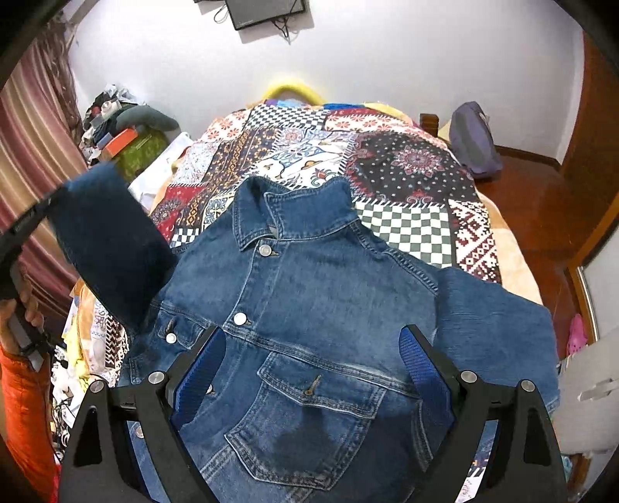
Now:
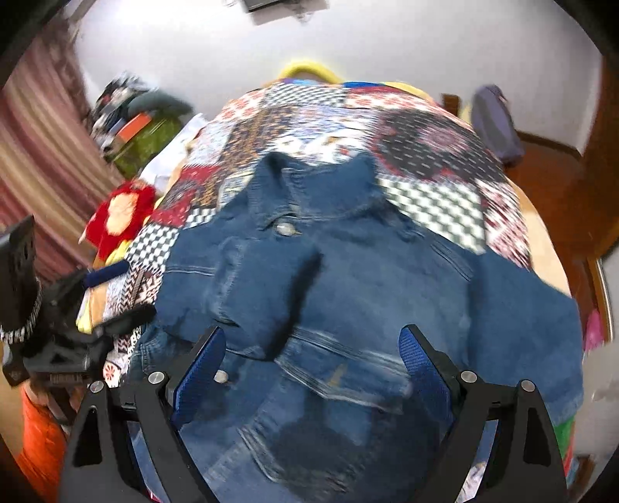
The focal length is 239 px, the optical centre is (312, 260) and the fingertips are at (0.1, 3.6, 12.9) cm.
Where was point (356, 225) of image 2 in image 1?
[330, 246]
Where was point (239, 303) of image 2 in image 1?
[223, 318]
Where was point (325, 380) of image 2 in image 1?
[303, 390]
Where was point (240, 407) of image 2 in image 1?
[225, 414]
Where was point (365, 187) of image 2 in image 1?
[340, 211]
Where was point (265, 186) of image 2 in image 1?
[247, 210]
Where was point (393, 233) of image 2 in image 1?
[365, 254]
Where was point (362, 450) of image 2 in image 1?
[339, 453]
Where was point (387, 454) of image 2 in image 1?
[363, 456]
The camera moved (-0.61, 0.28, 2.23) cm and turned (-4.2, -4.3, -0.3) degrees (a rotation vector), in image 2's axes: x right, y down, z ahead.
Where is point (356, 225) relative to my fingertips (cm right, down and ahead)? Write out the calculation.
Same point in image 1: (330, 246)
Lens distortion: small
Without the rotation = (330, 246) rotated by (4.2, 4.3, 0.3) degrees = (348, 228)
Disparity in x = 348 - 356 = -8 px, too small to triangulate
Depth by eye: about 28.8 cm
Right of the camera: about 5.5 cm
Down from the camera: about -4.4 cm
Offset = (right, down, depth) - fingertips = (5.5, -4.4, 28.8) - (0.1, 3.6, 12.9) = (5.4, -8.0, 15.9) cm
Between the fingers? no
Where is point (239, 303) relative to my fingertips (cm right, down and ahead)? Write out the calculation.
Same point in image 1: (223, 318)
Lens distortion: small
Without the rotation = (223, 318) rotated by (4.2, 4.3, 0.3) degrees = (244, 298)
Disparity in x = 244 - 239 = 5 px, too small to triangulate
Depth by eye: about 25.0 cm
Right of the camera: about -7.9 cm
Down from the camera: about 4.7 cm
Offset = (right, down, depth) - fingertips = (-7.9, 4.7, 25.0) - (0.1, 3.6, 12.9) = (-8.0, 1.1, 12.1) cm
Between the fingers? no
